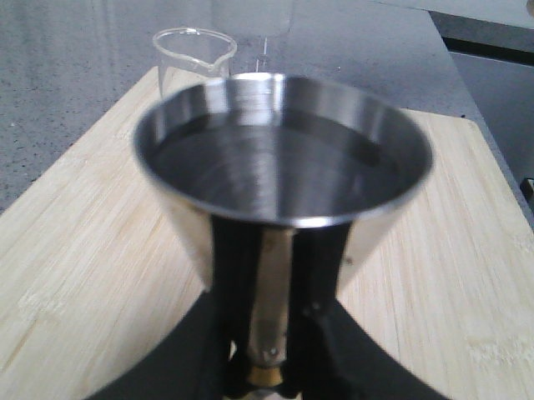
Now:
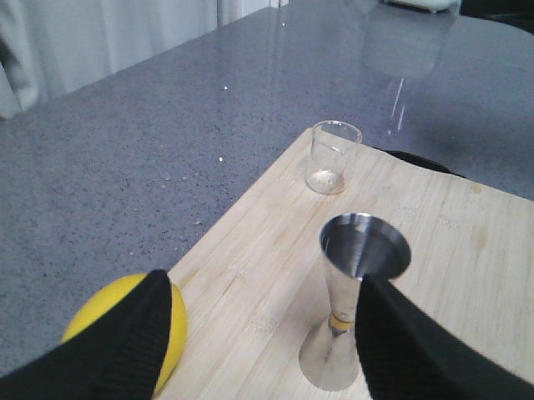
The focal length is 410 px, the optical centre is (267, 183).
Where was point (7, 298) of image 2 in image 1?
out of view
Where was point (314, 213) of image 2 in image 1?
hidden
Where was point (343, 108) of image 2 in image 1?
hidden
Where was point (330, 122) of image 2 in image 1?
[183, 32]
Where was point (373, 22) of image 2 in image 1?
out of view
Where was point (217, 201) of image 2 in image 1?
[5, 189]
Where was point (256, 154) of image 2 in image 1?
[77, 111]
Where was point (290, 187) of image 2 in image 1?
hidden
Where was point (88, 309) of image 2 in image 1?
out of view
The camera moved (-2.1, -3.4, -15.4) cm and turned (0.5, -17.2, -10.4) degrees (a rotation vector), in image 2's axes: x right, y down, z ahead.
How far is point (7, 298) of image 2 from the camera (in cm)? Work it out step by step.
Match in image 1: out of view, so can't triangulate
Depth by eye ≈ 32.5 cm
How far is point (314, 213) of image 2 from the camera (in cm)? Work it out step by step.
Match in image 1: hidden, so can't triangulate
Depth by eye ≈ 40.2 cm
